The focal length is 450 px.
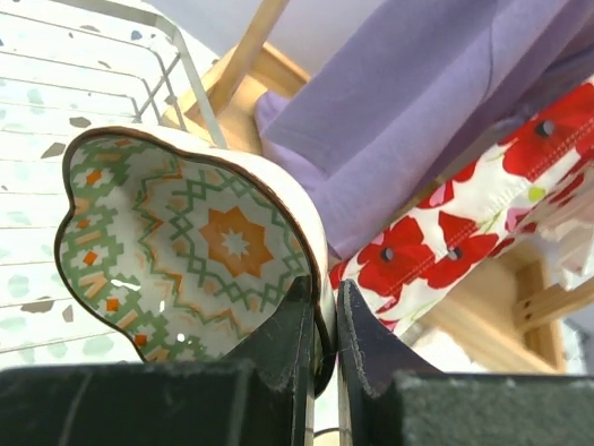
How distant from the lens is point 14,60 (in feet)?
1.440

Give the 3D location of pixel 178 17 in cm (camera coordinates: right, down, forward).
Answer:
(-16.1, -28.0, 62.5)

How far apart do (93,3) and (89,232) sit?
11.84 inches

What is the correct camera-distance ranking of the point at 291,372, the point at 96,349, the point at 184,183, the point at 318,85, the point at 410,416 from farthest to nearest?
1. the point at 96,349
2. the point at 318,85
3. the point at 184,183
4. the point at 291,372
5. the point at 410,416

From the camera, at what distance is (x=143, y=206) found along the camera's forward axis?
6.33 inches

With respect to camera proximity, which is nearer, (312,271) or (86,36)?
(312,271)

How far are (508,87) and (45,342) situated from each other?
0.357 metres

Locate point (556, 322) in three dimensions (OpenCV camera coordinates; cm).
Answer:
(36.4, 13.9, 59.2)

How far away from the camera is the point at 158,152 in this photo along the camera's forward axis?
14.3 centimetres

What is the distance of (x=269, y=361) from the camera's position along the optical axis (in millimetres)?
80

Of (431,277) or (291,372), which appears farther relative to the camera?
(431,277)

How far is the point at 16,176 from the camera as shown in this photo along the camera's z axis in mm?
374

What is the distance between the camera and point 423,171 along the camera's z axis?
0.303 meters

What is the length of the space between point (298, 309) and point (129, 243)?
82 millimetres

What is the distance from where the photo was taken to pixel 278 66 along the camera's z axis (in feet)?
1.964

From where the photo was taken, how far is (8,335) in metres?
0.307

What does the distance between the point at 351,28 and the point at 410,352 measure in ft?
1.847

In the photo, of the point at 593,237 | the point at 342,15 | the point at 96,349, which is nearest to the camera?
the point at 593,237

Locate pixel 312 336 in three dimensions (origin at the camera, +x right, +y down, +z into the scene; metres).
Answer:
(0.004, 0.025, 0.096)

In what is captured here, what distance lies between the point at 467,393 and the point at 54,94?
0.494m

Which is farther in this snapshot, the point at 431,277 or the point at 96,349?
the point at 96,349

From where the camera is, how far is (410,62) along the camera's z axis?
0.281 metres
